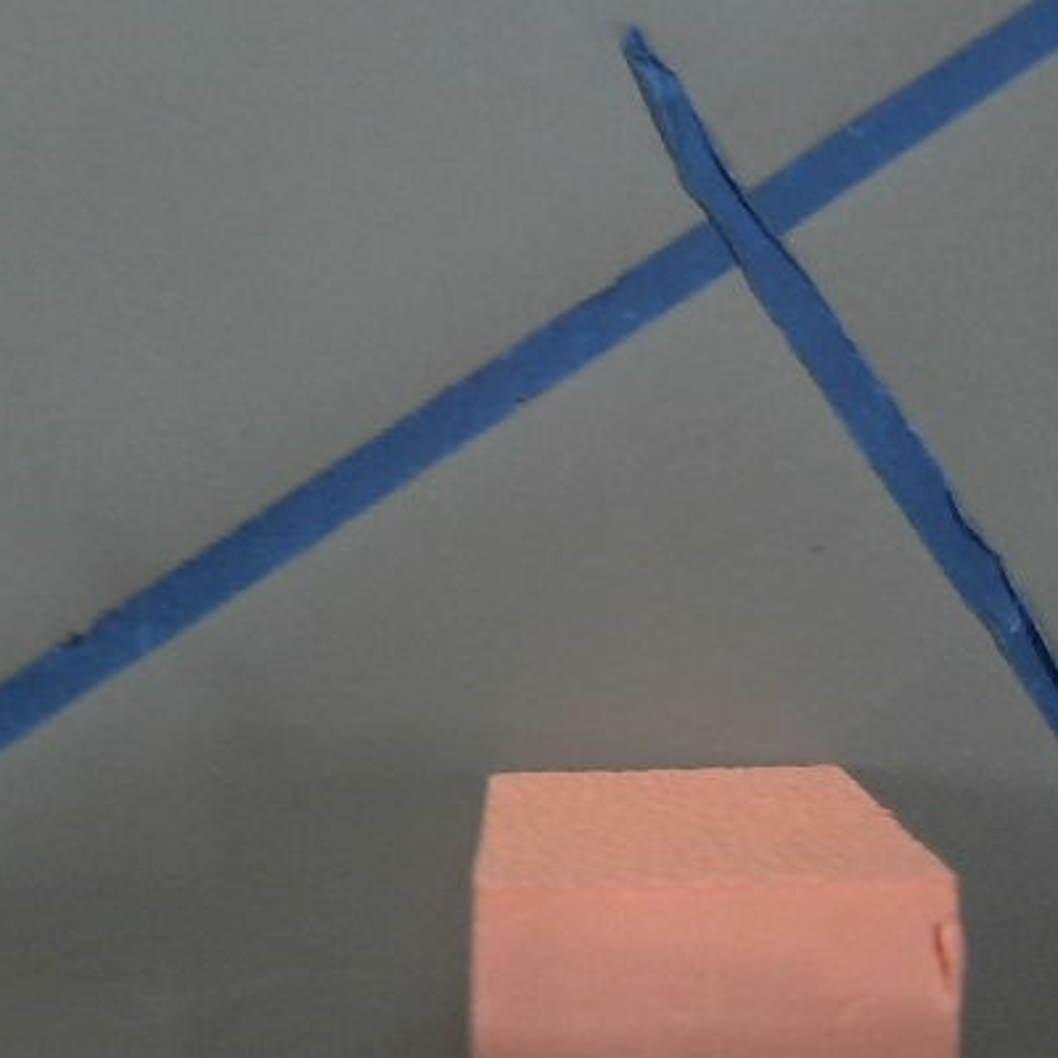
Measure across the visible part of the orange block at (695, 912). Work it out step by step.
Physical size ≈ 5.4 cm
Edges: (477, 912), (956, 912)
Apparent size = 956 − 477 = 479 px
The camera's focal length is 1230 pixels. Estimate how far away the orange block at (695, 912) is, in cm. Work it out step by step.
Depth = focal length × physical size ÷ apparent size = 1230 × 5.4 ÷ 479 = 13.9 cm
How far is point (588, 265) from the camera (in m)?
0.186
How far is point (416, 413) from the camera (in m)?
0.185
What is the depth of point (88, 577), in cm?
18.5
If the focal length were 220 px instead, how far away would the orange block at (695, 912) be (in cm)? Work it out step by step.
Depth = focal length × physical size ÷ apparent size = 220 × 5.4 ÷ 479 = 2.5 cm
